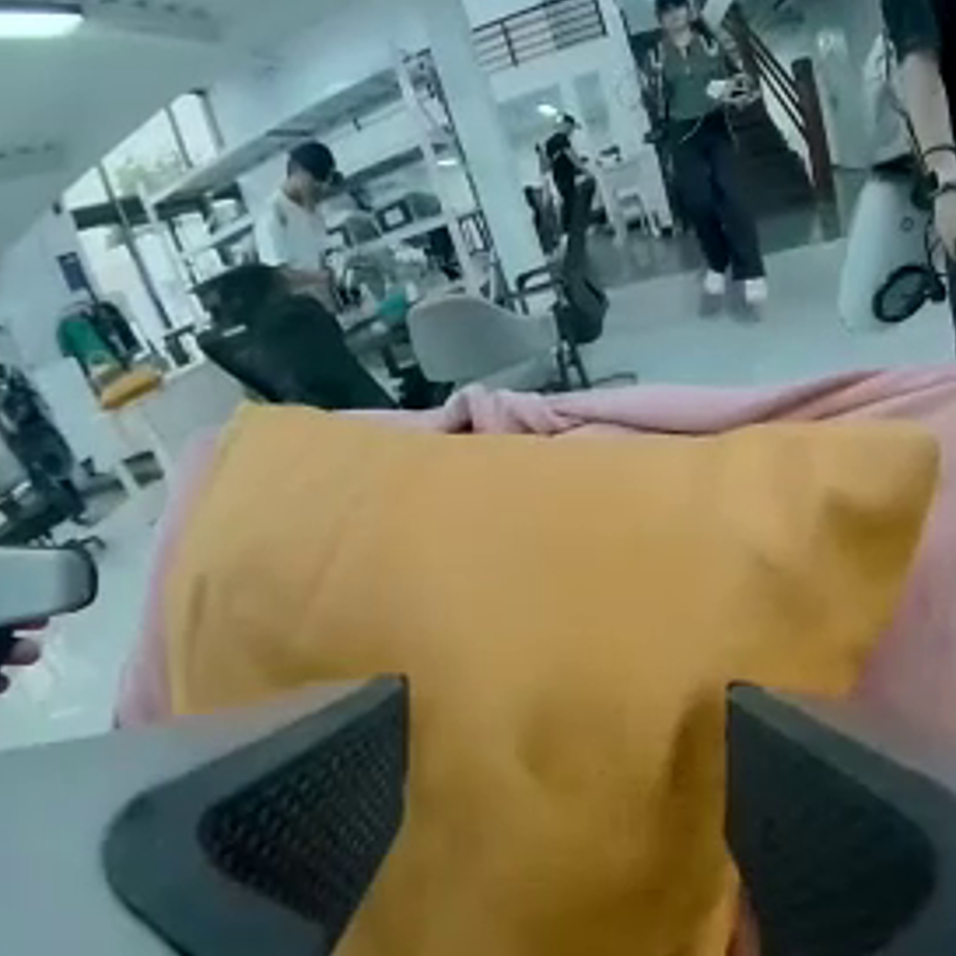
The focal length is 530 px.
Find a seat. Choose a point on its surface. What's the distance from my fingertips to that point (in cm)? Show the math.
Where the fingertips would meet: at (527, 671), depth ≈ 10.7 cm
Seat: at (460, 334), depth ≈ 152.8 cm
Ahead = object depth - fingertip depth = 152.8 - 10.7 = 142.1 cm
Right of the fingertips ≈ -28.6 cm
Down from the fingertips ≈ -31.3 cm
Distance = sqrt(ahead^2 + right^2 + down^2) = sqrt(142.1^2 + (-28.6)^2 + (-31.3)^2) = 148.3 cm
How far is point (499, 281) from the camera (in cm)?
313.3
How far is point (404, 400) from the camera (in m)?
1.837
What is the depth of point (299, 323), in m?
1.418
